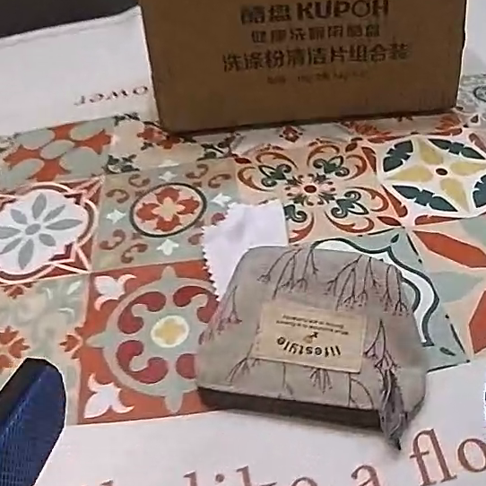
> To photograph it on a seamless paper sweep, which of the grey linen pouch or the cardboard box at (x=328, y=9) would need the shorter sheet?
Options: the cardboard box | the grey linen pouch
the grey linen pouch
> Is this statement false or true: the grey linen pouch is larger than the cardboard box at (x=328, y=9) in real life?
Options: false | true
false
